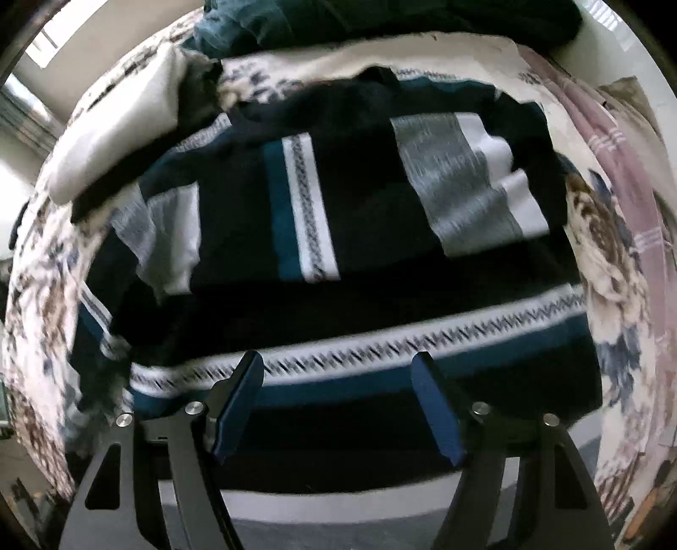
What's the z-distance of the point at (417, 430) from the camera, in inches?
6.0 in or so.
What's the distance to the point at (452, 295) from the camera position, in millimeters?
176 mm.
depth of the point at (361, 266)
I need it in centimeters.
17.9 cm from the camera.
